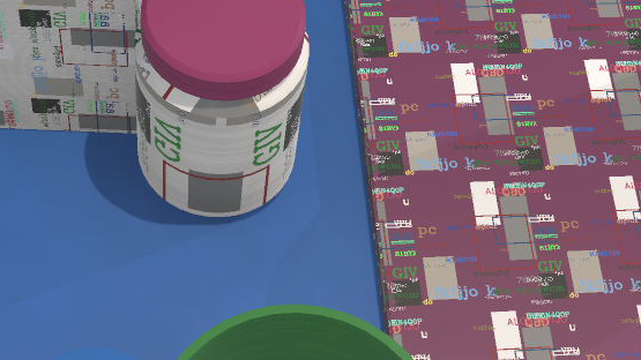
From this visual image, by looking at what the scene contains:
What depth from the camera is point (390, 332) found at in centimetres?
56.2

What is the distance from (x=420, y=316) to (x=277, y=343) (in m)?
0.080

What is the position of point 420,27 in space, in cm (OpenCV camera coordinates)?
(4.1, -6.3, 63.2)

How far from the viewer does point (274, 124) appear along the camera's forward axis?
0.539 meters

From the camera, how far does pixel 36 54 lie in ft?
1.830

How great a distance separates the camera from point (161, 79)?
52.5cm

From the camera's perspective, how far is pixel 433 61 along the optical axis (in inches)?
24.54

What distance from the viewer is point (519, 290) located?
1.884 feet

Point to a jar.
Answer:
[220,81]

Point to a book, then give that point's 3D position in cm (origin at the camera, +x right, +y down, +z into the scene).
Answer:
(536, 181), at (8.4, 0.1, 59.9)

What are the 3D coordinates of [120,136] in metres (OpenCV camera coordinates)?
(-0.079, -0.017, 0.604)

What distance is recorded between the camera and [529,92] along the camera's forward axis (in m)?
0.620

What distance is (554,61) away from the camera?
2.062 ft
